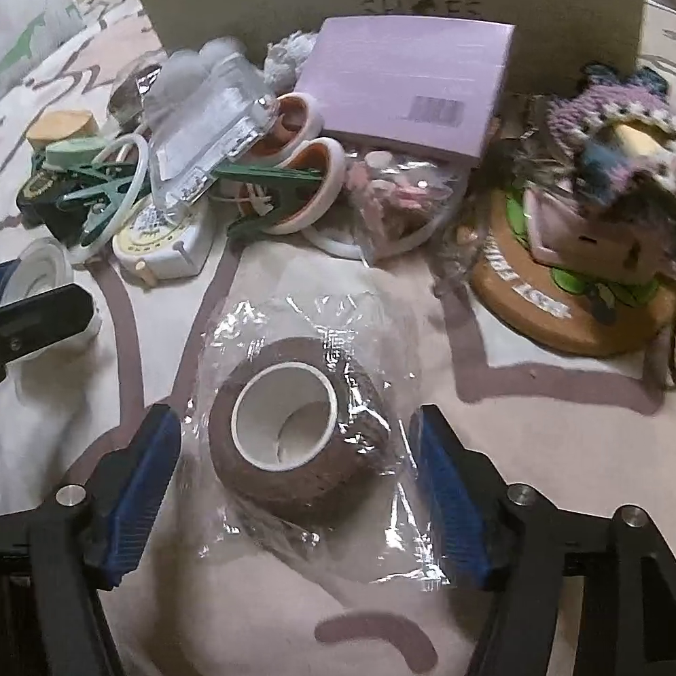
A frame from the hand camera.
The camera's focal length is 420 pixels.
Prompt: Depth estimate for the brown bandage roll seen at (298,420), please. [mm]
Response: 114

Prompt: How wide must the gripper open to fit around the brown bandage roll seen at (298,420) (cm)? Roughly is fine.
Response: 5

